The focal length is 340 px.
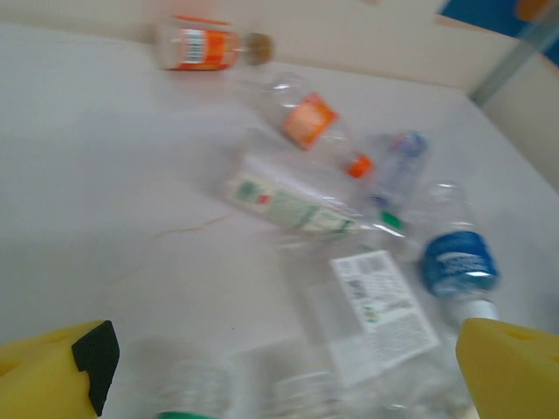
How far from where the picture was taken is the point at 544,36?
0.674m

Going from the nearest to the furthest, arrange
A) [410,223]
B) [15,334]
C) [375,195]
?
[15,334], [375,195], [410,223]

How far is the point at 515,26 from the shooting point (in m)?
0.662

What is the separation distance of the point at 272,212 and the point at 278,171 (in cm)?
3.8

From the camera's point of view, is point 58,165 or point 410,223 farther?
point 410,223

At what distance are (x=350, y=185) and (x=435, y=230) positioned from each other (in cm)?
10.3

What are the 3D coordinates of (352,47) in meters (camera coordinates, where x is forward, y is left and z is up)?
(0.574, -0.122, 0.271)

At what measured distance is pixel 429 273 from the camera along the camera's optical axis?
34.4cm

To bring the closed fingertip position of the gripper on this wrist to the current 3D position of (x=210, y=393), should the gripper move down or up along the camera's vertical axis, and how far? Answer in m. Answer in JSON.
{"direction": "down", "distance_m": 0.089}

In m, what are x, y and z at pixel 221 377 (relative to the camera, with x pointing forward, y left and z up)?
(0.240, 0.041, -0.118)

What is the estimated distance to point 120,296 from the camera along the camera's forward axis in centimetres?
24.8

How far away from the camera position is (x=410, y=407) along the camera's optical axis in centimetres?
27.5

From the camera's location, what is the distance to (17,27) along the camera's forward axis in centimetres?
37.6

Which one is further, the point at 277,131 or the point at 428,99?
the point at 428,99

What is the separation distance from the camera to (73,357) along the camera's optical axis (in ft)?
0.255

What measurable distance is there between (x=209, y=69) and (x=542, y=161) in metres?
0.689

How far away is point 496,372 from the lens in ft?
0.255

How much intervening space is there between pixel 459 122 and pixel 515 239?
0.884 feet

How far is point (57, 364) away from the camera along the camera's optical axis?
0.072 metres

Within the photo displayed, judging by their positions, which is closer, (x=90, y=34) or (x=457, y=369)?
(x=457, y=369)

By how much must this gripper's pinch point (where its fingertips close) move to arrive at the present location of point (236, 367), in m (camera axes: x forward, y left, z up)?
(0.155, 0.033, -0.080)

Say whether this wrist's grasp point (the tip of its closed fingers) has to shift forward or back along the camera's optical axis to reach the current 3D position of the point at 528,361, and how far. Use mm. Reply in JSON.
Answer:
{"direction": "back", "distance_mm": 27}

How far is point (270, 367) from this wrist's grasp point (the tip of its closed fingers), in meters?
0.183

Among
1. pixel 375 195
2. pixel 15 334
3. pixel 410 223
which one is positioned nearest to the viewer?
pixel 15 334

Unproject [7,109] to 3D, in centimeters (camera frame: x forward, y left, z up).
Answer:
(30.8, 24.7, 9.0)

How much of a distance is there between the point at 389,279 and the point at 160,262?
0.187 meters

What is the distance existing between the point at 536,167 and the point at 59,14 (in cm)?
86.4
